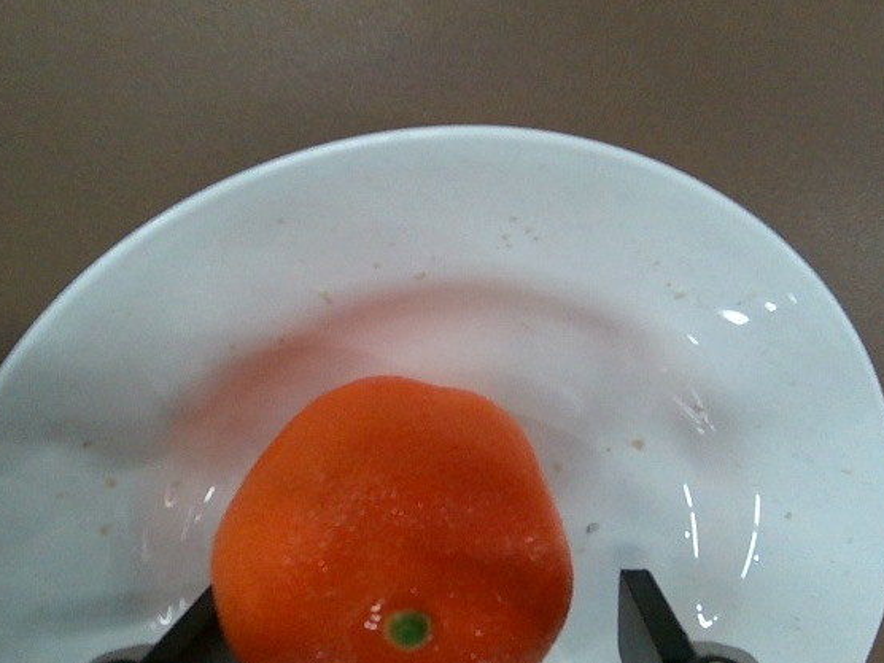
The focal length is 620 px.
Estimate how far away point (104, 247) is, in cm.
14.3
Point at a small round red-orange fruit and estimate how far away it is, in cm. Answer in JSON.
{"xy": [395, 552], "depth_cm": 10.9}
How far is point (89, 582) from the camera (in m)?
0.149
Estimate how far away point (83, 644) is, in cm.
15.1
